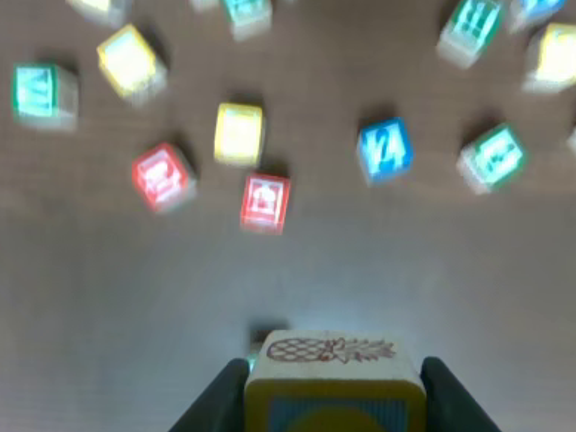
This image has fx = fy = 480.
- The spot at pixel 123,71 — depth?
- 32.8 centimetres
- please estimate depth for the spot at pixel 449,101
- 34.5 centimetres
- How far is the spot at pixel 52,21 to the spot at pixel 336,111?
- 21.7 centimetres
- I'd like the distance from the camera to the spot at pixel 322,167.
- 35.2 centimetres
